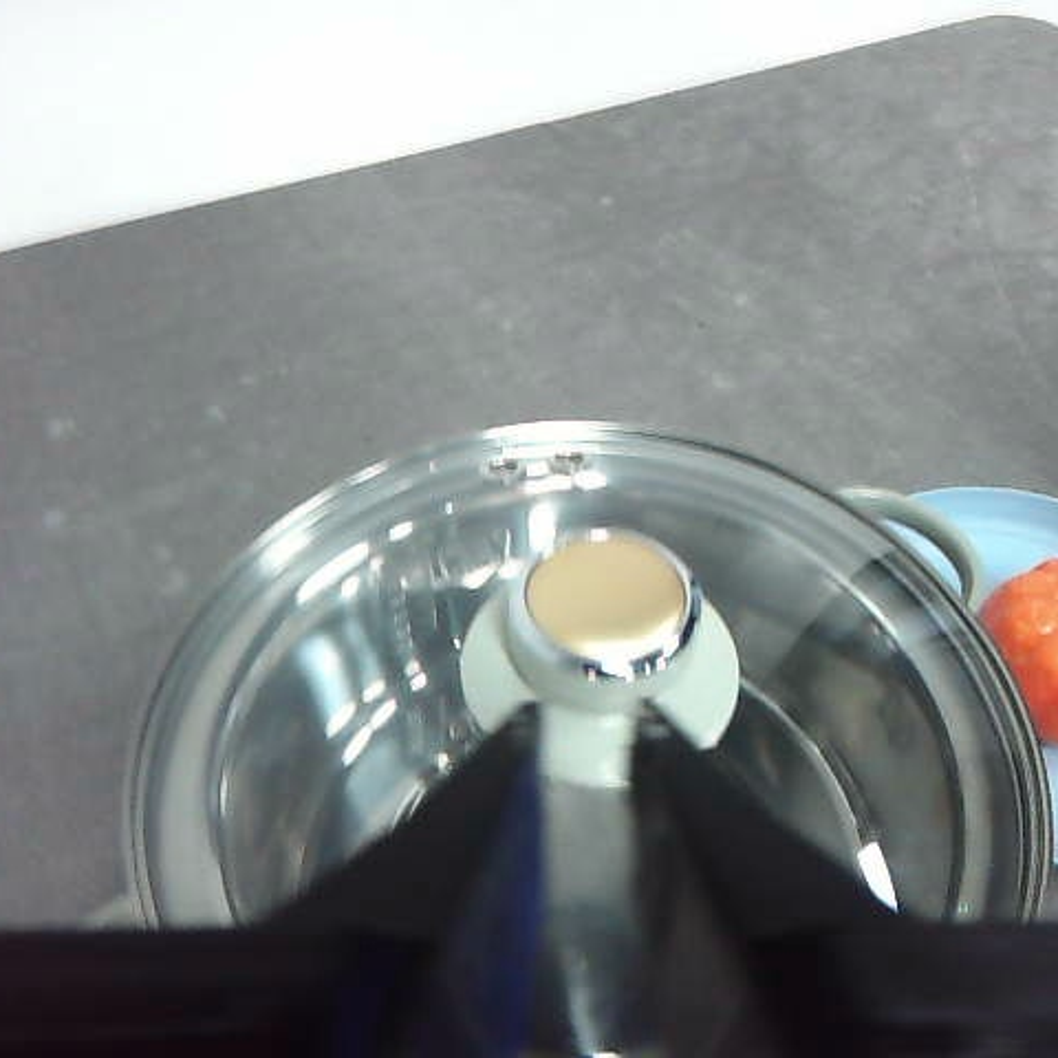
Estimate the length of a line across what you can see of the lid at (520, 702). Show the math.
Physical span ≈ 24.4 cm
Edges: (192, 627), (1047, 824)
Apparent span = √((1047 − 192)² + (824 − 627)²) = 877 px
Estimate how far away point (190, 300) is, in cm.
64.0
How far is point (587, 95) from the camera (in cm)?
84.8
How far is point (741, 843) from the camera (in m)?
0.091
